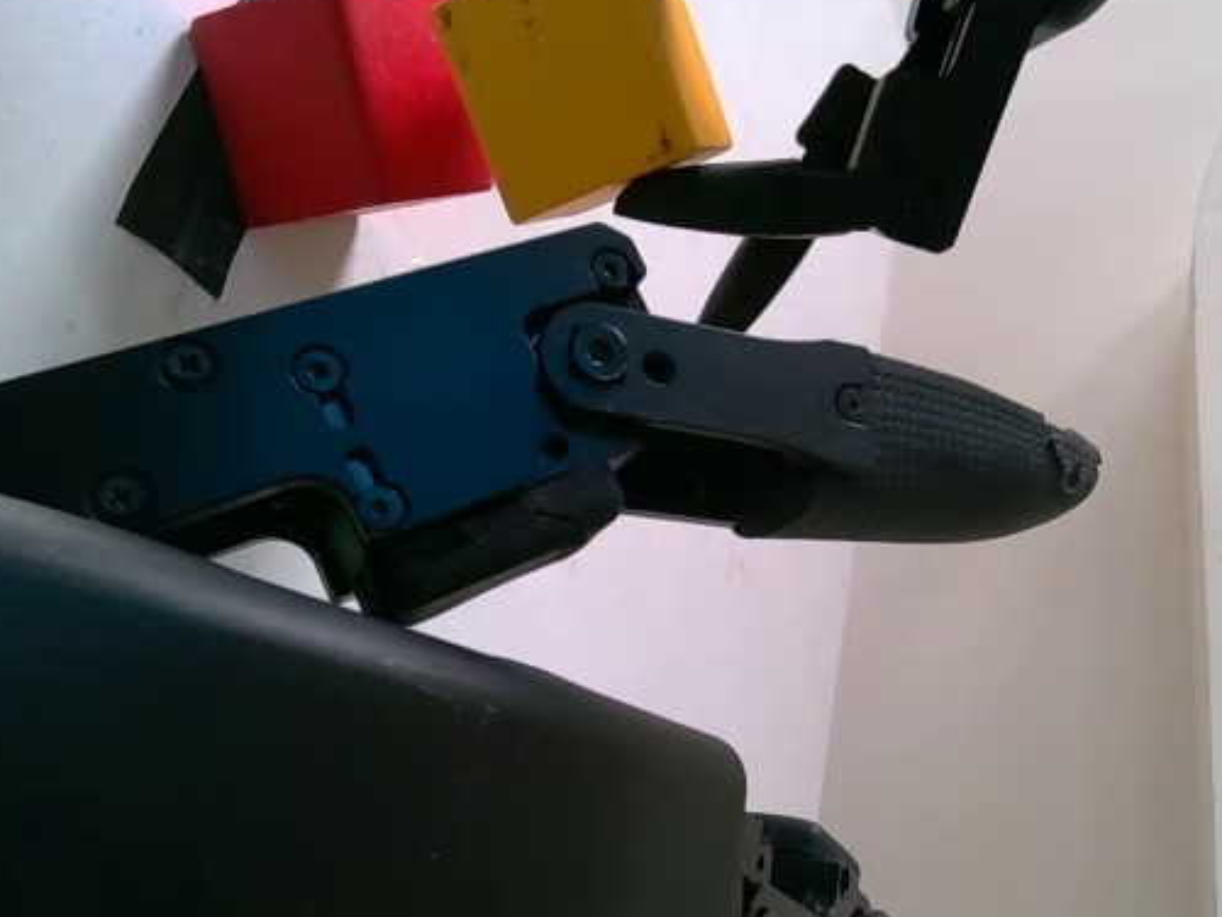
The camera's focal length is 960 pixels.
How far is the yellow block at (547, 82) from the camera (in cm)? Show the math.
Actual size ≈ 4.9 cm
Opposite edges: (469, 114), (691, 25)
Size in the image = sqrt((691 - 469)^2 + (114 - 25)^2) = 239 px
Depth = focal length * actual size / size in the image = 960 * 4.9 / 239 = 19.7 cm
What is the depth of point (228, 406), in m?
0.078
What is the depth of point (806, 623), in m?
0.560
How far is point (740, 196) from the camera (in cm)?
20.2
